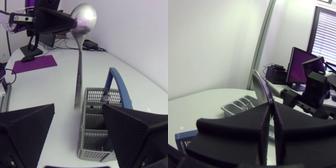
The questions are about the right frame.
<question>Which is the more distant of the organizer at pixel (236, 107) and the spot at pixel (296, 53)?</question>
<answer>spot at pixel (296, 53)</answer>
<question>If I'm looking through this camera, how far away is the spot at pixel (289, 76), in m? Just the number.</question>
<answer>1.232</answer>
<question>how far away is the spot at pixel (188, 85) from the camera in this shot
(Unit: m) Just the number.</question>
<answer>0.690</answer>
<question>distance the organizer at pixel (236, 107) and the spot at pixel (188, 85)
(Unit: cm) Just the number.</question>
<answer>40.6</answer>
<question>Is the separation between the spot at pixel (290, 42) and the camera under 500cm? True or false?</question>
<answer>true</answer>
